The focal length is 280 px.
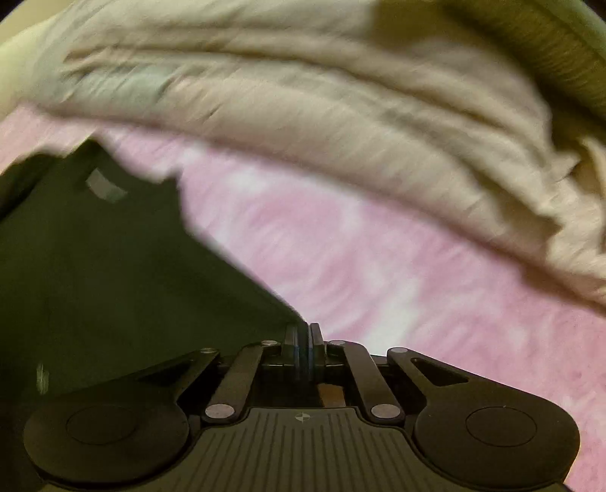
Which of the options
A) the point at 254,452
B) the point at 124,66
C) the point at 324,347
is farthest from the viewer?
the point at 124,66

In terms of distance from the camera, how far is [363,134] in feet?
0.625

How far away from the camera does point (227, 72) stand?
20.5 centimetres

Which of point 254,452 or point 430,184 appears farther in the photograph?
point 430,184

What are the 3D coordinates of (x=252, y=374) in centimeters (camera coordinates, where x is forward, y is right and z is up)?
(7.2, -1.4, -3.1)

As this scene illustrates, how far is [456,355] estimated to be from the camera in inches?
5.76

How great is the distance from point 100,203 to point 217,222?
0.394ft

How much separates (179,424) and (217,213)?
0.580 ft

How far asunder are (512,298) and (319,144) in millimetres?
187

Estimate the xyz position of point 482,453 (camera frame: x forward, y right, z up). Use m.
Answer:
(0.039, 0.036, -0.039)

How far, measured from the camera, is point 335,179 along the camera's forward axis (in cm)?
21.2

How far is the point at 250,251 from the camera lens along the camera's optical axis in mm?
188

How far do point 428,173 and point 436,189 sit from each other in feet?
0.042

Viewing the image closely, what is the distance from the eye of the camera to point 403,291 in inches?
6.61

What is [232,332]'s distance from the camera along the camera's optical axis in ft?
0.502

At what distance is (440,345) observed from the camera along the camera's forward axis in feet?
0.492

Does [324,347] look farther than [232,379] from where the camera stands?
Yes

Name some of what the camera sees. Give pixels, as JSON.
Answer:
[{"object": "light label", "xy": [104, 187]}]
